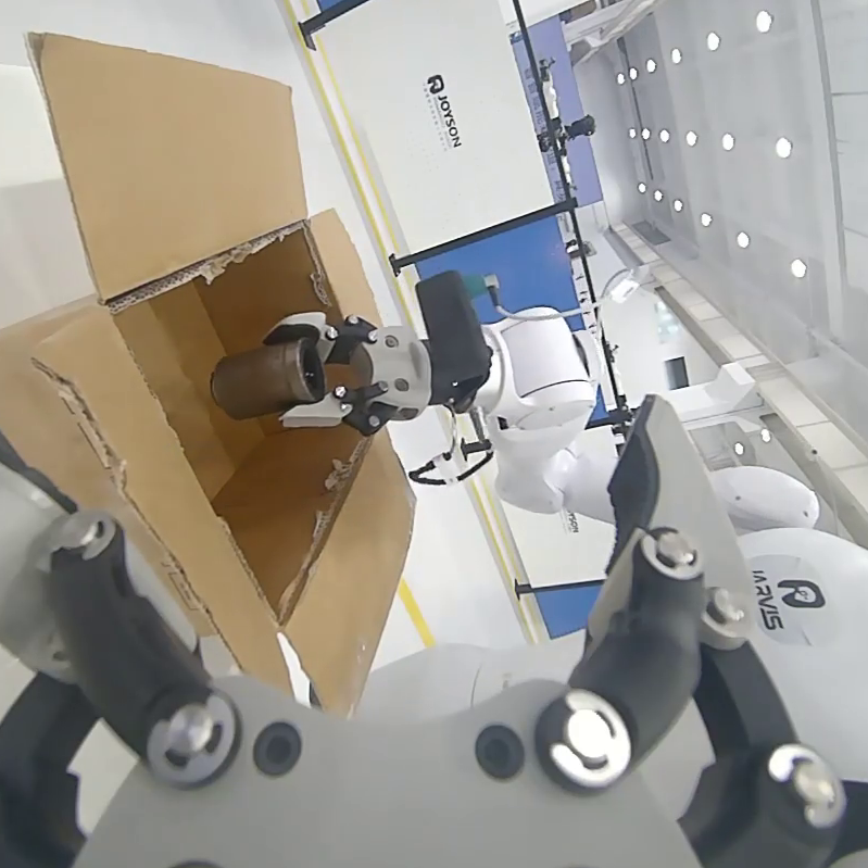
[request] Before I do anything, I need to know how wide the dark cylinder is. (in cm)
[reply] 4.9
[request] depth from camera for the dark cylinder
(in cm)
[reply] 37.3
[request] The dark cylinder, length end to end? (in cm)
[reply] 8.5
